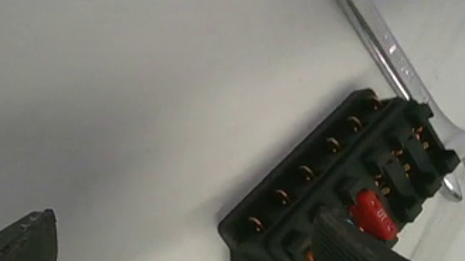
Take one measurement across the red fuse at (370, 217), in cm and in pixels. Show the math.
Real span ≈ 1.9 cm
Edges: (357, 196), (385, 240)
Span in the image = √((385 - 357)² + (240 - 196)²) = 52 px
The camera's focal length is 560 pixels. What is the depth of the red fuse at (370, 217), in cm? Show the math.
Distance from the camera = focal length × real span / span in the image = 560 × 1.9 / 52 = 20.5 cm
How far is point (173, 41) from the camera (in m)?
0.205
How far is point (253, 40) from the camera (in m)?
0.222
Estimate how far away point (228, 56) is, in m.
0.216
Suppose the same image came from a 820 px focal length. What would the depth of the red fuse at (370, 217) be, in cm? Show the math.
Distance from the camera = focal length × real span / span in the image = 820 × 1.9 / 52 = 30.0 cm
